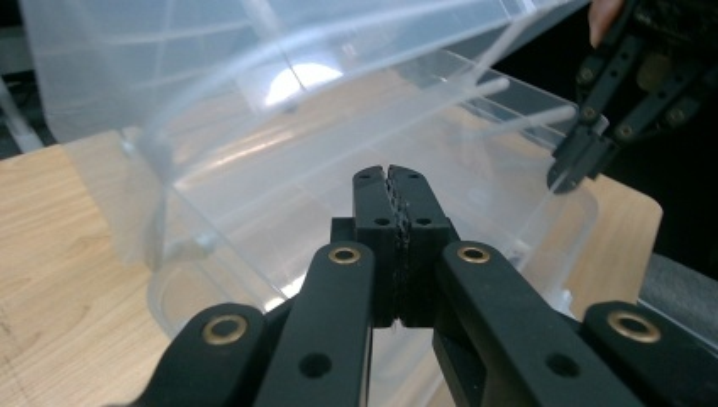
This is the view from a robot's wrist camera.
(1) Is the gap between the camera and the surface at 104,263 smaller than 420 millimetres?
Solution: Yes.
(2) Can you tell how far the surface at 591,65 is from the camera? Report lengths in mm.
Solution: 212 millimetres.
(3) Depth check: which is nearer the camera, the surface at 568,177 or the surface at 478,336?
Solution: The surface at 478,336.
